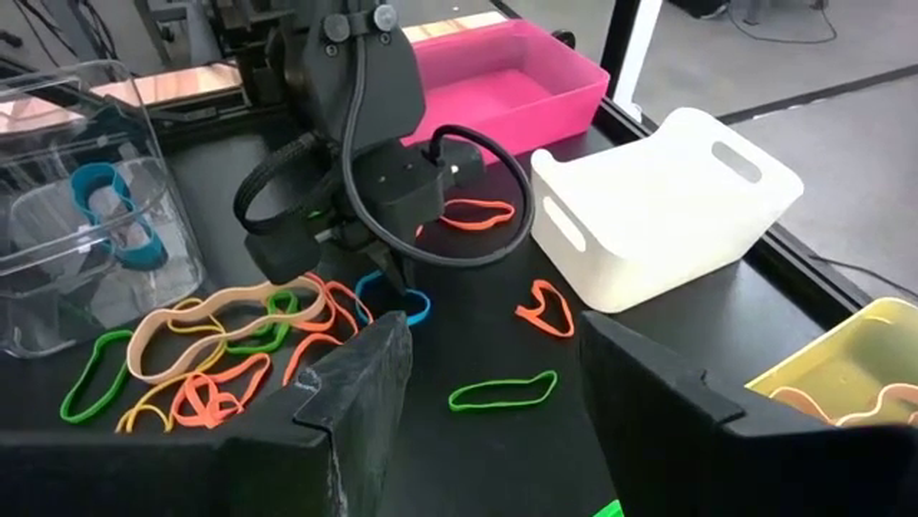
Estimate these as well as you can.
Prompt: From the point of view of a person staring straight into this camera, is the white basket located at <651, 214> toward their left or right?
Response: Left

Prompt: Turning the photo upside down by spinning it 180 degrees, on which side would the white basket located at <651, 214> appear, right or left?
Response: Left

